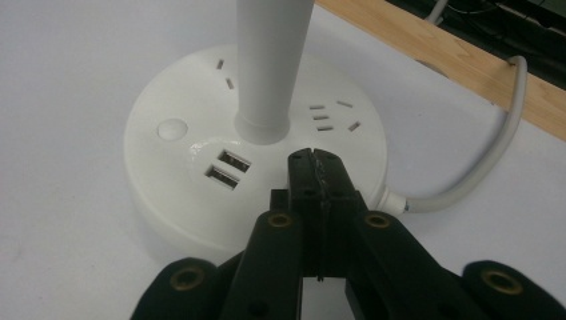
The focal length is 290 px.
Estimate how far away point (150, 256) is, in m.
0.122
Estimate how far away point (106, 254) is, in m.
0.121
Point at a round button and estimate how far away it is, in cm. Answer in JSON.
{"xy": [172, 127], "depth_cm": 12.3}
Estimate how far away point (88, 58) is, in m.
0.178
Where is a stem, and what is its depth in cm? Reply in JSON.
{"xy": [271, 66], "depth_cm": 9.3}
